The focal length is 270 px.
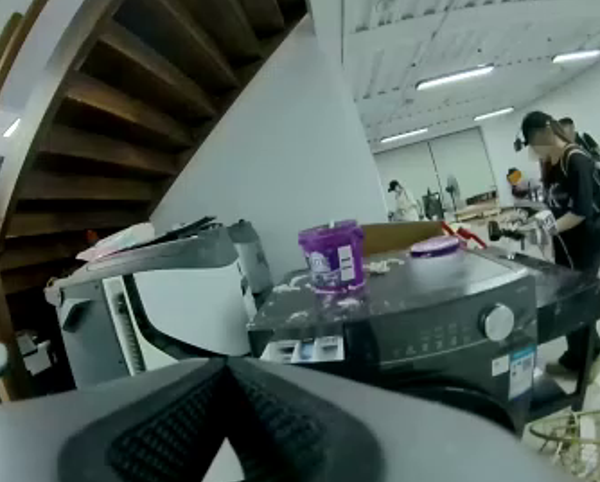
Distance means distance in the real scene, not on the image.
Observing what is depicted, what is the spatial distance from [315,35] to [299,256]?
5.477ft

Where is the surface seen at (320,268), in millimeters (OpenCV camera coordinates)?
(53, 70, 701)

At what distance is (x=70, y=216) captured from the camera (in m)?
1.313

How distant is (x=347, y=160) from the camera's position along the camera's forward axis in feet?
6.221

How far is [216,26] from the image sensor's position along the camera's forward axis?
1264 mm

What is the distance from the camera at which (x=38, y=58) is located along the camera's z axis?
0.729 meters

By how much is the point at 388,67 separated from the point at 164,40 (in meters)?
3.038

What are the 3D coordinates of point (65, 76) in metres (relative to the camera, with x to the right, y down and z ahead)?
(-0.847, -0.632, 0.666)

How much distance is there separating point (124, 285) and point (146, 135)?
1151 millimetres

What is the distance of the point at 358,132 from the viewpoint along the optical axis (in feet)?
6.354

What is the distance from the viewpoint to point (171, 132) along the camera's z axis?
1.555 m

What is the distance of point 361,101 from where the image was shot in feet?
13.230

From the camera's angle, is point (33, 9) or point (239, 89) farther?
point (239, 89)

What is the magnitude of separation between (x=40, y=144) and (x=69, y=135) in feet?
0.742

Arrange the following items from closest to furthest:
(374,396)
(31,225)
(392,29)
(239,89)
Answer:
1. (374,396)
2. (31,225)
3. (239,89)
4. (392,29)

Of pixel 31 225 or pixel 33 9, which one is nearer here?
pixel 33 9

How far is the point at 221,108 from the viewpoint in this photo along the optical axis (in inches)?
71.37

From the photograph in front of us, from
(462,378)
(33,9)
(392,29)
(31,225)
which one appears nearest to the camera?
(462,378)

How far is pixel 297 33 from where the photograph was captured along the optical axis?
177.3cm

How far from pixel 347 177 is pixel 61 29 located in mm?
1867

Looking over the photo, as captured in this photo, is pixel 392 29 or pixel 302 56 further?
pixel 392 29

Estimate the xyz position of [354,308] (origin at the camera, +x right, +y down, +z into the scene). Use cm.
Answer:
(11.4, 13.7, 56.6)

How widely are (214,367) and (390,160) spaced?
570.0 centimetres
